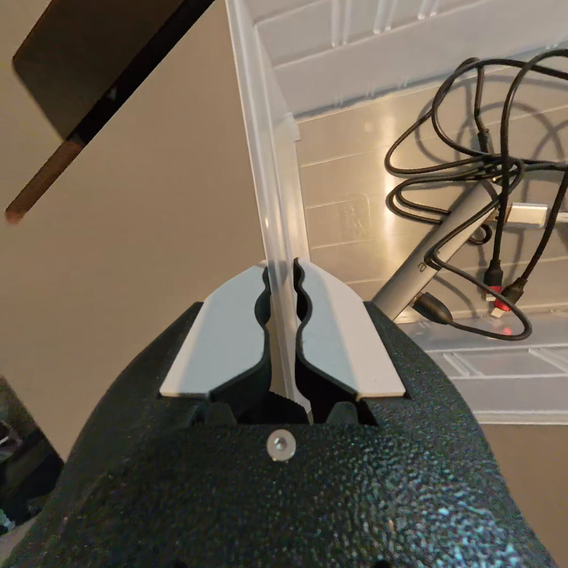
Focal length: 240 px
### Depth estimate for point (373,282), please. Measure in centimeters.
Approximately 20.2 centimeters

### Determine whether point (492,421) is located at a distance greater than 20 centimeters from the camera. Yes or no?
No

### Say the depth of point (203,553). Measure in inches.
Approximately 1.4 inches

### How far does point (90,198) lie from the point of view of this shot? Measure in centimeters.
Approximately 24.6 centimeters

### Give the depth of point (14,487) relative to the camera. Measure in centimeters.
Approximately 93.3 centimeters

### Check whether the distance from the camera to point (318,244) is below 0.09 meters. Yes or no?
No

